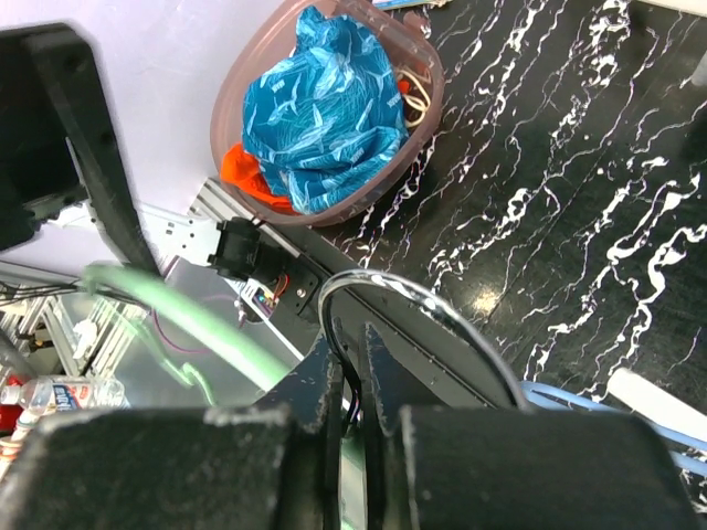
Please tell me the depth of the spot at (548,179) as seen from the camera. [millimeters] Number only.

530

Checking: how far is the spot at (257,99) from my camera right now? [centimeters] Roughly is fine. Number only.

64

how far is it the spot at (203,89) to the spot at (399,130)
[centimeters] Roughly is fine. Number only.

43

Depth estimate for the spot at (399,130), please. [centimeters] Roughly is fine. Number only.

59

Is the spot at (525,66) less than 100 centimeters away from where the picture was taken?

yes

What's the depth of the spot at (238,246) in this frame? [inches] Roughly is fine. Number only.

25

